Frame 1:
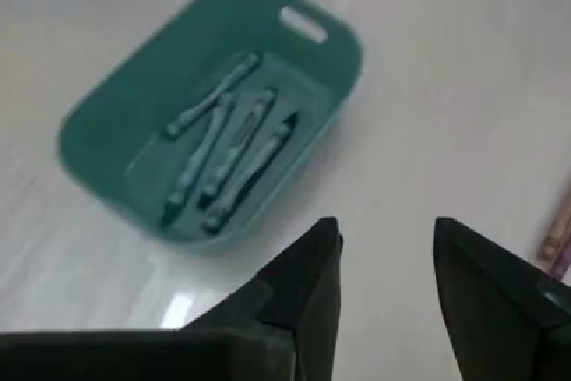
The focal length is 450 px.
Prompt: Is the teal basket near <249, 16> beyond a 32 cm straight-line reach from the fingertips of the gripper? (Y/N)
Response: N

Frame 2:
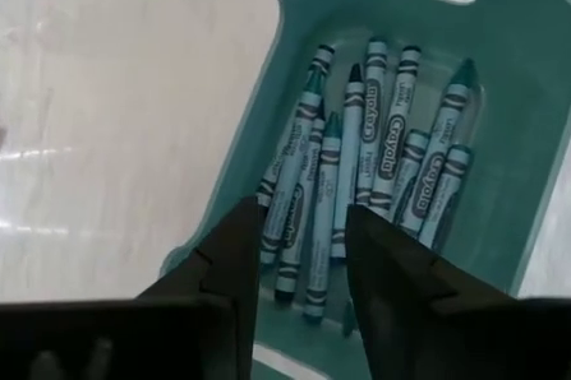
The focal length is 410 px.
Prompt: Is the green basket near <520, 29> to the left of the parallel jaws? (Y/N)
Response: N

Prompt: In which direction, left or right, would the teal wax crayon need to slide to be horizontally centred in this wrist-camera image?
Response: left

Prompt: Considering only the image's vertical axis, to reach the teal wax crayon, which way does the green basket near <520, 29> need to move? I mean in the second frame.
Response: down

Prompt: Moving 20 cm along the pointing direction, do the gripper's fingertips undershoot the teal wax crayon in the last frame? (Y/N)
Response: N

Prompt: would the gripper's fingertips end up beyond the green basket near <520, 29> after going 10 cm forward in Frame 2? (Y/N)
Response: Y

